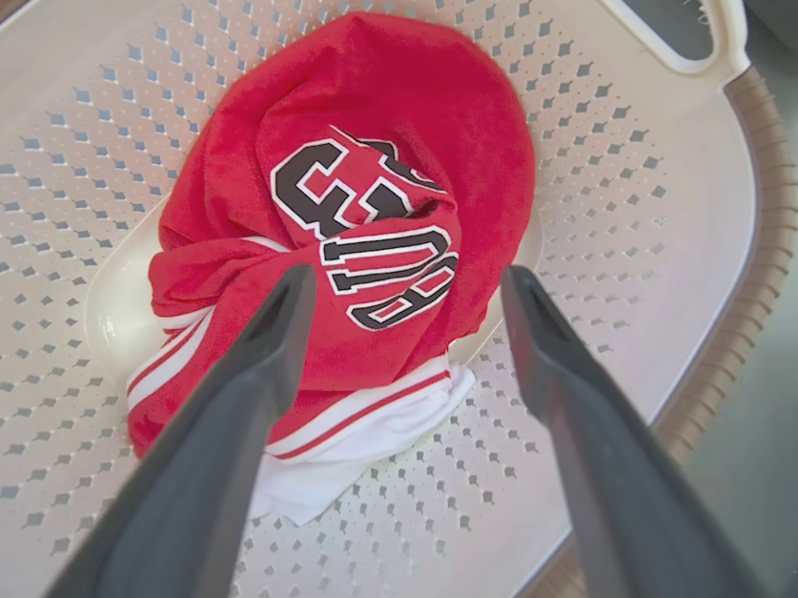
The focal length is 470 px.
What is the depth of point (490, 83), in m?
0.216
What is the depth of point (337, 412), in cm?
22.0
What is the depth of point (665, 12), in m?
0.328
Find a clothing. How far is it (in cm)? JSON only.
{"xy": [357, 176], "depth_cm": 22.0}
